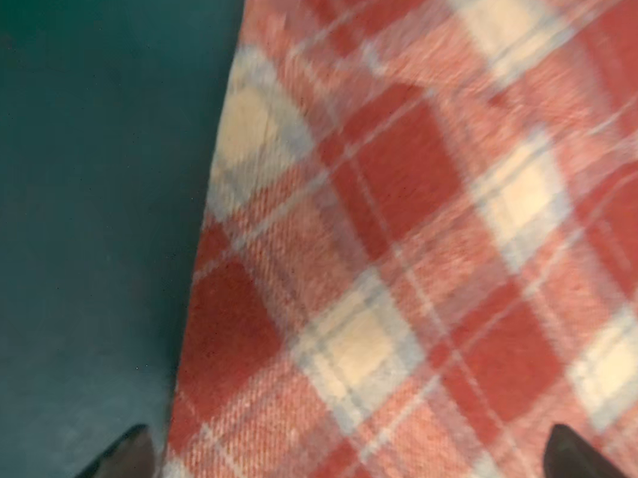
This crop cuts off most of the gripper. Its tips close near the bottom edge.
**Question:** is the gripper right of the cloth at pixel (400,189)
Write 1 for yes and 0 for no.
**Answer:** 0

**Question:** how far ahead along the gripper direction is the cloth at pixel (400,189)
No need to be exact.
**Answer:** about 10cm

